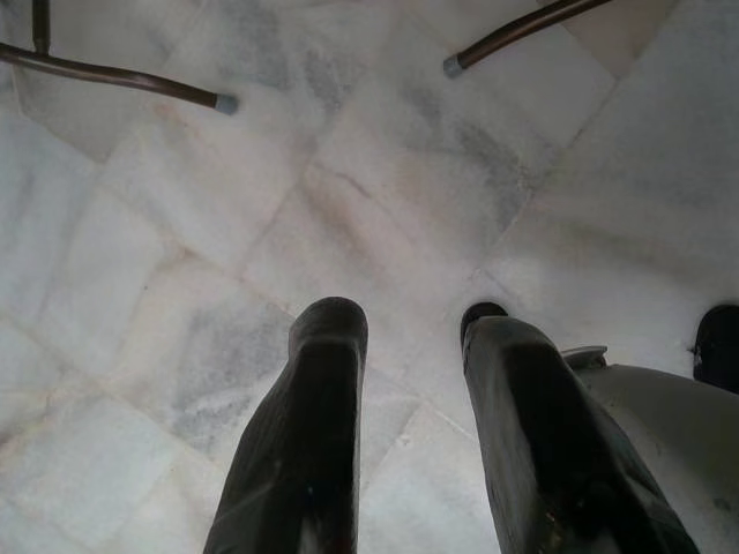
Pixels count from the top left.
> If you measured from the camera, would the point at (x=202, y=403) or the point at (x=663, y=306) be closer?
It looks like the point at (x=663, y=306) is nearer.
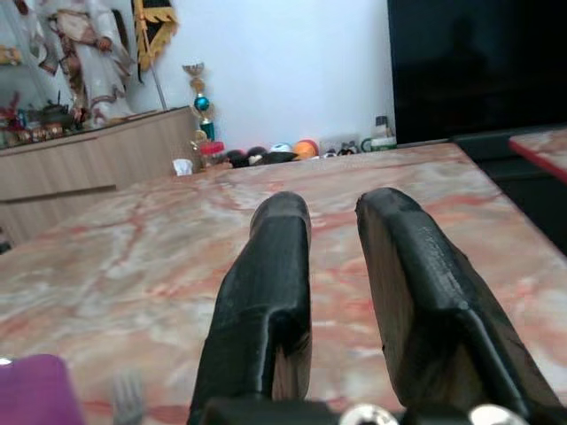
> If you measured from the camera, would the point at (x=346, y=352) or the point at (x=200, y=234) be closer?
It looks like the point at (x=346, y=352) is nearer.
